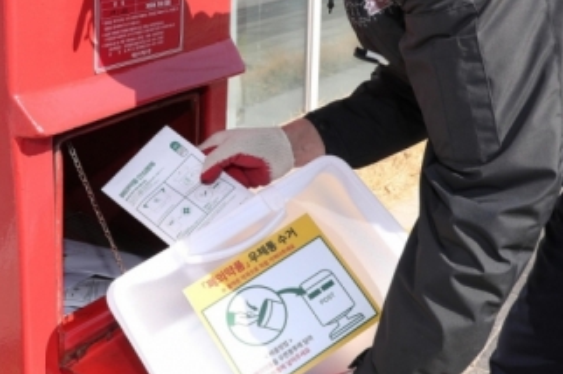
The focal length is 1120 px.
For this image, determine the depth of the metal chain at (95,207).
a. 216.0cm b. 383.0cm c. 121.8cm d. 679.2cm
c. 121.8cm

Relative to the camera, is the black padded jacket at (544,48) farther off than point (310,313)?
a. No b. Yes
a. No

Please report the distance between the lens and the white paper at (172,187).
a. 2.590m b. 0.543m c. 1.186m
c. 1.186m

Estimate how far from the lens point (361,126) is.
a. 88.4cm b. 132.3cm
b. 132.3cm

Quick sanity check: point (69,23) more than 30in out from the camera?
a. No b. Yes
b. Yes

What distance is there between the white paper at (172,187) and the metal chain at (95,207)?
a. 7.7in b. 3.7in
b. 3.7in

